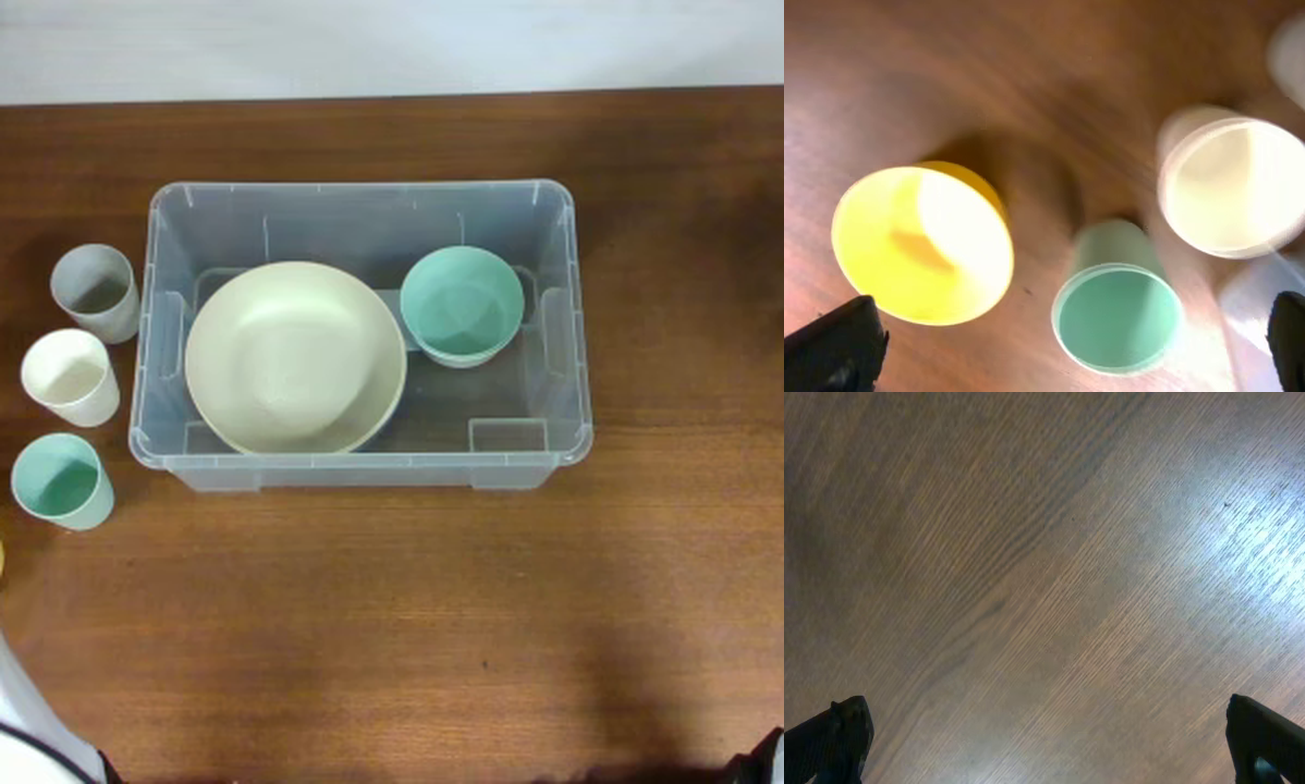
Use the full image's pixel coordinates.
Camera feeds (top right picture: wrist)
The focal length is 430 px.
Tell me the sideways offset of the yellow bowl at <923, 244> relative to the end effector. Round it. Reply in plain English.
Answer:
13 centimeters to the left or so.
How far is the teal cup at <1117, 314> from where the fingertips are? Round it. Reply in plain English.
Answer:
Distance is 22 centimeters.
How far into the scene is the yellow bowl at <923, 244>, counting from the camera? Round it. Reply in plain English.
Answer:
I'd estimate 34 centimeters.
